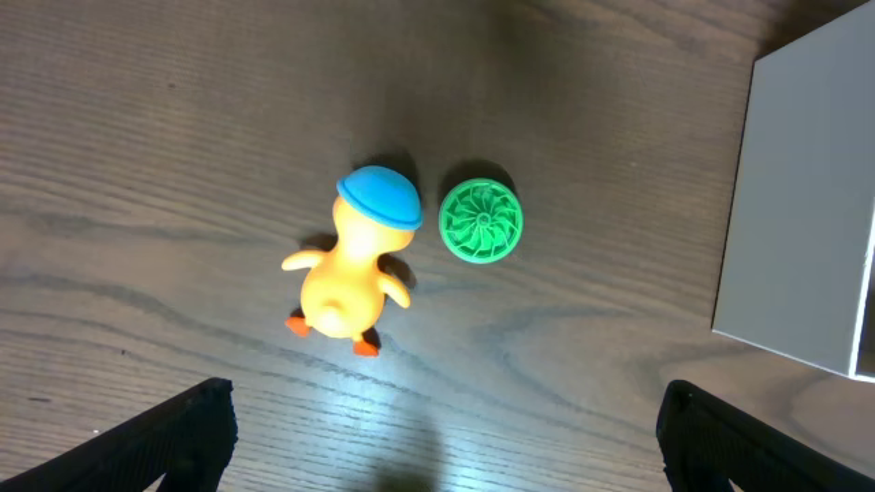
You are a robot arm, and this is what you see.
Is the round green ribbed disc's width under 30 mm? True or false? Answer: false
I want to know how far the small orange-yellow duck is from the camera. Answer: approximately 254 mm
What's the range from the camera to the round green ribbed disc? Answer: approximately 269 mm
